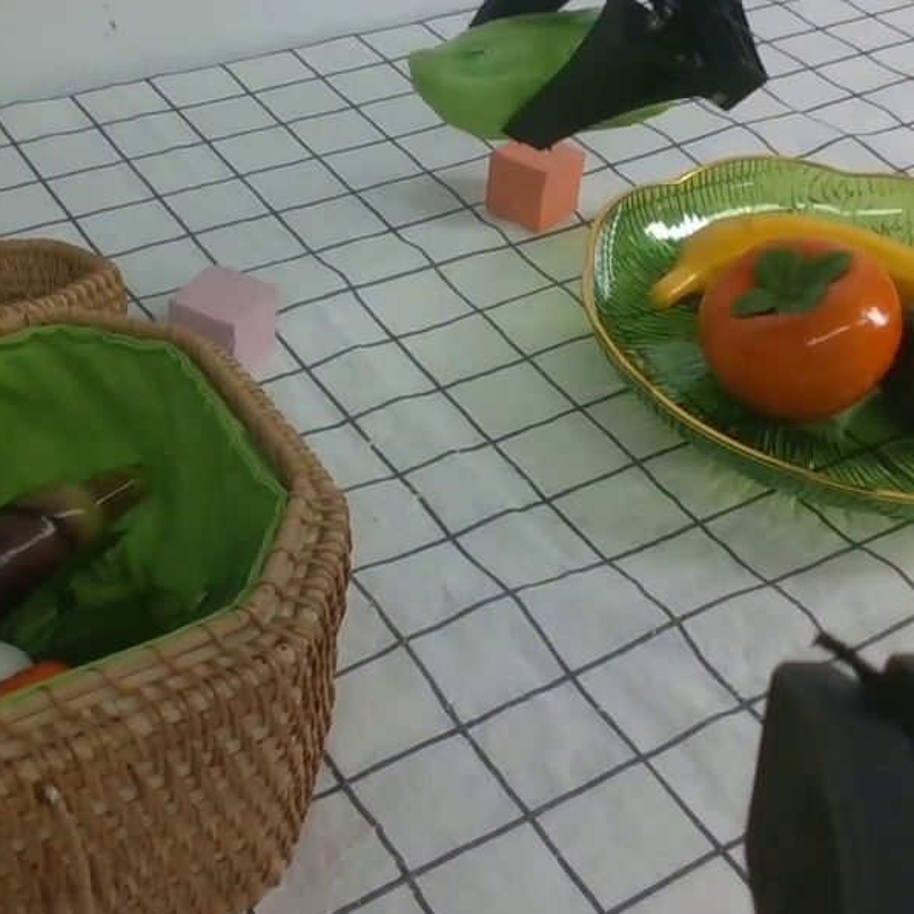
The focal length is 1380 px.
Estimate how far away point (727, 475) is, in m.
0.58
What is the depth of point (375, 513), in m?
0.55
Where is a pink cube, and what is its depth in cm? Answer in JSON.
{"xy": [226, 303], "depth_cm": 59.4}
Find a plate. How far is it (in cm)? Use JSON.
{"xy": [882, 472], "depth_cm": 56.9}
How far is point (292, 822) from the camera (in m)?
0.42
